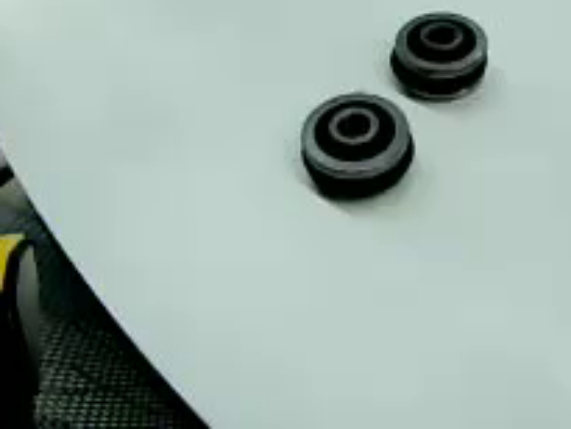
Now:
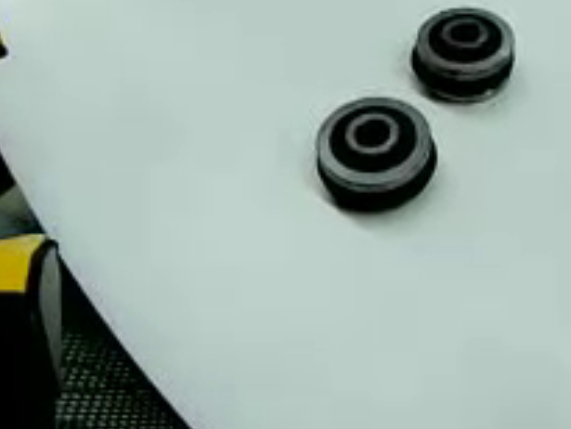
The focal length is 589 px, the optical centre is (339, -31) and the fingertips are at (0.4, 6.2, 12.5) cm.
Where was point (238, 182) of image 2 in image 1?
[224, 173]
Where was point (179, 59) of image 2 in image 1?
[169, 59]
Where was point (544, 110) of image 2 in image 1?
[521, 108]
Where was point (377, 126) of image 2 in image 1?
[358, 119]
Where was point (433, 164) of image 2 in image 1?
[412, 155]
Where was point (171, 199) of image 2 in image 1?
[162, 189]
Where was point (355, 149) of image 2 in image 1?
[337, 139]
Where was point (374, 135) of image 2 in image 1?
[356, 127]
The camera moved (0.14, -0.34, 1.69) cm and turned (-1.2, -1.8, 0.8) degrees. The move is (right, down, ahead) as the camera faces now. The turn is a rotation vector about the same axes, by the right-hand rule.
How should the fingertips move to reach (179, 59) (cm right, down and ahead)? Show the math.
Same point in image 1: (169, 59)
Lens distortion: small
Corrected for the turn = (169, 59) rotated by (1.2, 1.8, -0.8) degrees = (191, 48)
Shift in x = 191 - 179 = 12 px
Pixels from centre = 191 - 339 = -148 px
Depth = (focal length * move right - pixels from centre * move ahead) / shift = (589 * 0.14 - (-148) * 1.69) / 12 = (82.46 - (-250.12)) / 12 = 332.58 / 12 = 27.7 cm
Right of the camera: about -7.8 cm
Down from the camera: about 4.4 cm
From the fingertips = (right, down, depth) - fingertips = (-7.8, 4.4, 27.7) - (0.4, 6.2, 12.5) = (-8.2, -1.8, 15.2) cm
Between the fingers? no
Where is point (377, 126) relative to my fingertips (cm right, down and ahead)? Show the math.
Same point in image 1: (358, 119)
Lens distortion: small
Corrected for the turn = (358, 119) rotated by (1.2, 1.8, -0.8) degrees = (378, 106)
Shift in y = 106 - 126 = -20 px
Pixels from centre = 106 - (-31) = 137 px
Depth = (focal length * move down - pixels from centre * move ahead) / shift = (589 * (-0.34) - 137 * 1.69) / (-20) = (-200.26 - 231.53) / (-20) = -431.79 / (-20) = 21.6 cm
Right of the camera = (x - centre x) * depth / focal length = (377 - 339) * 21.6 / 589 = 1.4 cm
Down from the camera = (y - centre y) * depth / focal length = (126 - (-31)) * 21.6 / 589 = 5.8 cm
From the fingertips = (right, down, depth) - fingertips = (1.4, 5.8, 21.6) - (0.4, 6.2, 12.5) = (1.0, -0.4, 9.1) cm
Between the fingers? no
